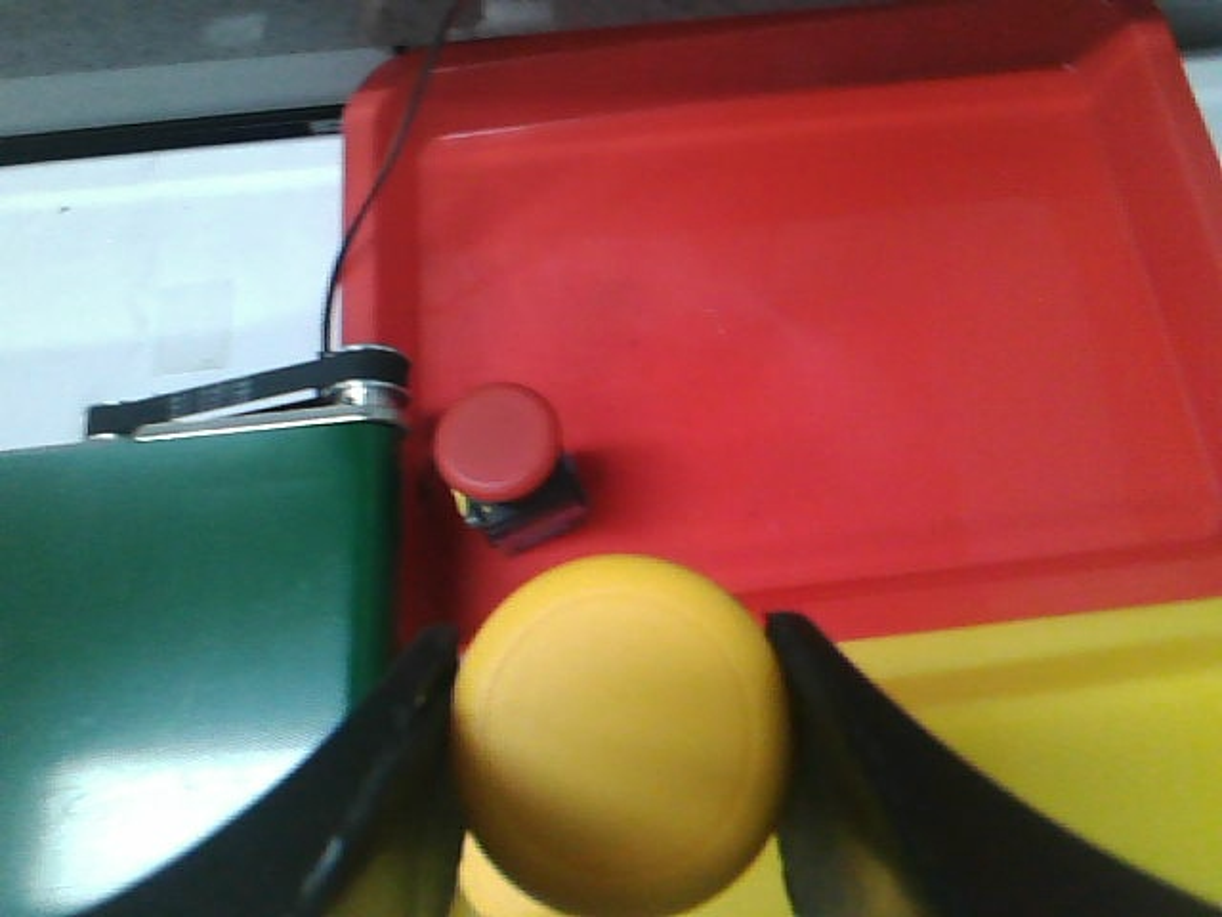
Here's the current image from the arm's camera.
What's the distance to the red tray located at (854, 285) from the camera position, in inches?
14.9
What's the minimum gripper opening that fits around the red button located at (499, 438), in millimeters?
38
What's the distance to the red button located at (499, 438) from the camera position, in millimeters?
282
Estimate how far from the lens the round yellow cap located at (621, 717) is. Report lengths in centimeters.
9.8
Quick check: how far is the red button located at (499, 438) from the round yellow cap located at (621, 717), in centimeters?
19.0
